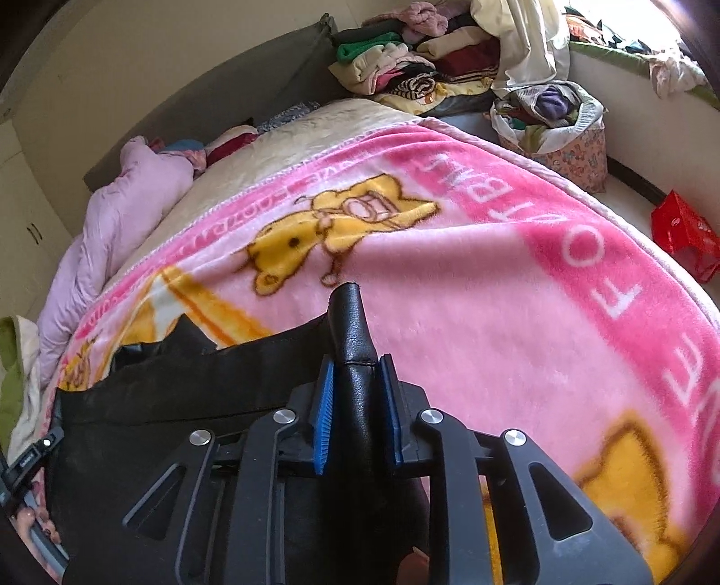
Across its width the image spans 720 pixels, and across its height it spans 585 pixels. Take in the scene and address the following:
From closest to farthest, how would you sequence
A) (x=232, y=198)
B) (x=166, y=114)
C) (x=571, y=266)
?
(x=571, y=266) → (x=232, y=198) → (x=166, y=114)

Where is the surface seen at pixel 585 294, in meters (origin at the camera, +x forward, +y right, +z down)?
(0.135, 0.147, 0.000)

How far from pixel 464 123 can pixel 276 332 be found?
1.379 meters

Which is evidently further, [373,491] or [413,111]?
[413,111]

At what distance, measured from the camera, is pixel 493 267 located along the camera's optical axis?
17.4cm

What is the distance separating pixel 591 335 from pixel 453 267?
10.7 centimetres

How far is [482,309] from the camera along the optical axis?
0.162m

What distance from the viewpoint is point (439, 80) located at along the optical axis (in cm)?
102.1

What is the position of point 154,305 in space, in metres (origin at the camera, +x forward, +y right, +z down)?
(0.325, -0.300, 0.016)

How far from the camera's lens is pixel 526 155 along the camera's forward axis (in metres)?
0.911

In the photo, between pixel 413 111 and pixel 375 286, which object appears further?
pixel 413 111

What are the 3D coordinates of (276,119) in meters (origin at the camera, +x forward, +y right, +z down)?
(1.373, -0.494, -1.059)

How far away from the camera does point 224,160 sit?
1.160 m

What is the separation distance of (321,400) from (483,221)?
0.198 m

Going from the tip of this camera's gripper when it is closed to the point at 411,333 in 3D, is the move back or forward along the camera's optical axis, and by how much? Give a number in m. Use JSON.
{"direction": "forward", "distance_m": 0.041}

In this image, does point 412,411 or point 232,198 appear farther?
point 232,198

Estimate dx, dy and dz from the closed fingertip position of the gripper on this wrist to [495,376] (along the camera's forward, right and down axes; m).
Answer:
(0.002, 0.073, 0.007)

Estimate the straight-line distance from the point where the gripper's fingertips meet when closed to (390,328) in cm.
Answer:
5.5

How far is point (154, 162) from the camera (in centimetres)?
78.0

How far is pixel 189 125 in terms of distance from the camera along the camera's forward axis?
4.375 ft

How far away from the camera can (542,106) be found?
2.470ft

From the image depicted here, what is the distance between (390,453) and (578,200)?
0.929ft

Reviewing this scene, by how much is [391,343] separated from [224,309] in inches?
7.28

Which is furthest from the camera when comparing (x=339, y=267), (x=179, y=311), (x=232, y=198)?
(x=232, y=198)

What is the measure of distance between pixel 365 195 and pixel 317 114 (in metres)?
1.078

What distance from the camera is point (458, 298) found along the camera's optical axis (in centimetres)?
17.3

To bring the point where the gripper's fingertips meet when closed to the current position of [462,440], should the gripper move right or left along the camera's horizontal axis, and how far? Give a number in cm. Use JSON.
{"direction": "right", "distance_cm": 2.8}
